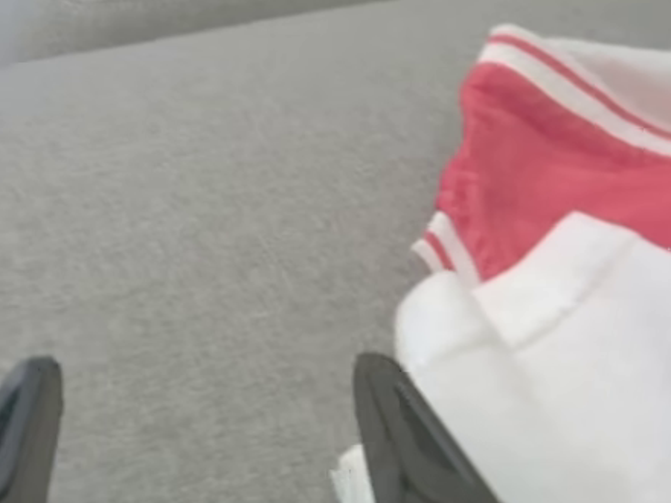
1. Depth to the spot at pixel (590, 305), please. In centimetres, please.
That's 16.5 cm.
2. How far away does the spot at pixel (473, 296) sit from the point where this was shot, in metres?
0.173 m or so.
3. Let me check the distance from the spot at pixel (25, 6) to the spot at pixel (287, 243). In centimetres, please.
Around 38.9 cm, point to point.
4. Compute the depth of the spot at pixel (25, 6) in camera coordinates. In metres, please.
Maybe 0.494 m.
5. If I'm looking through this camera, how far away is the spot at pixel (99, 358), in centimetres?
The spot at pixel (99, 358) sits about 16.6 cm away.
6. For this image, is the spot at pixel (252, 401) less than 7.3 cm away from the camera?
No.
